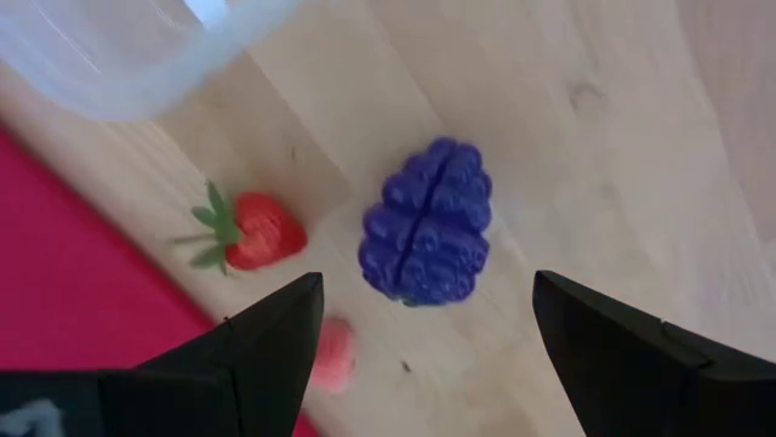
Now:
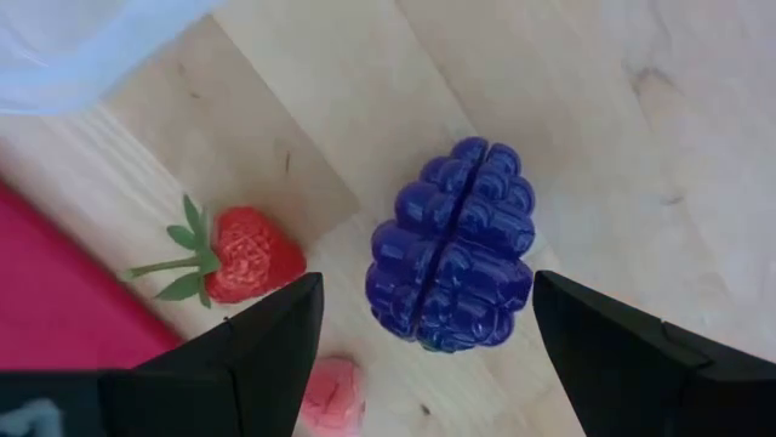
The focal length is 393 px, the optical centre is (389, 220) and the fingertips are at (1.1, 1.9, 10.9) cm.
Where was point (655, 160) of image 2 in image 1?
[590, 159]
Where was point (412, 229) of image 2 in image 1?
[395, 210]
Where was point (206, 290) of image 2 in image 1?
[226, 260]
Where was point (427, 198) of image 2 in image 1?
[407, 185]
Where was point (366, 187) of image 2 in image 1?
[358, 174]
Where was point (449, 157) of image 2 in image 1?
[424, 153]
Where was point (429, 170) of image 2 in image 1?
[409, 163]
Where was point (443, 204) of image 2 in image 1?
[419, 190]
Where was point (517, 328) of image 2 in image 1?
[477, 288]
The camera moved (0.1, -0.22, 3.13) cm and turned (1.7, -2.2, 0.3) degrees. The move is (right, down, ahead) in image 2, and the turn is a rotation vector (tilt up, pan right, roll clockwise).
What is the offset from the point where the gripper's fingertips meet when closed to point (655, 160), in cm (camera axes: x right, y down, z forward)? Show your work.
Match in image 1: (590, 159)
Lens distortion: small
Without the rotation = (590, 159) rotated by (-1.7, 2.2, -0.3) degrees = (608, 169)
Parallax in x = 608 - 655 = -47 px
Pixels from centre = 608 - 389 = 219 px
Depth = (focal length * move right - pixels from centre * move ahead) / parallax = (393 * 0.1 - 219 * 3.13) / (-47) = (39.3 - 685.47) / (-47) = -646.17 / (-47) = 13.7 cm
Right of the camera = (x - centre x) * depth / focal length = (655 - 389) * 13.7 / 393 = 9.3 cm
Down from the camera = (y - centre y) * depth / focal length = (160 - 220) * 13.7 / 393 = -2.1 cm
Offset = (right, down, depth) - fingertips = (9.3, -2.1, 13.7) - (1.1, 1.9, 10.9) = (8.2, -4.0, 2.8) cm
Between the fingers? no
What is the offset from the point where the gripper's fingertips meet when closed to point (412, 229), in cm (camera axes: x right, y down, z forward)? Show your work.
Match in image 1: (395, 210)
Lens distortion: small
Without the rotation = (395, 210) rotated by (-1.7, 2.2, -0.3) degrees = (410, 222)
Parallax in y = 222 - 229 = -7 px, too small to triangulate
Depth: about 11.2 cm
Right of the camera = (x - centre x) * depth / focal length = (412 - 389) * 11.2 / 393 = 0.7 cm
Down from the camera = (y - centre y) * depth / focal length = (229 - 220) * 11.2 / 393 = 0.3 cm
Offset = (right, down, depth) - fingertips = (0.7, 0.3, 11.2) - (1.1, 1.9, 10.9) = (-0.4, -1.6, 0.3) cm
Between the fingers? maybe
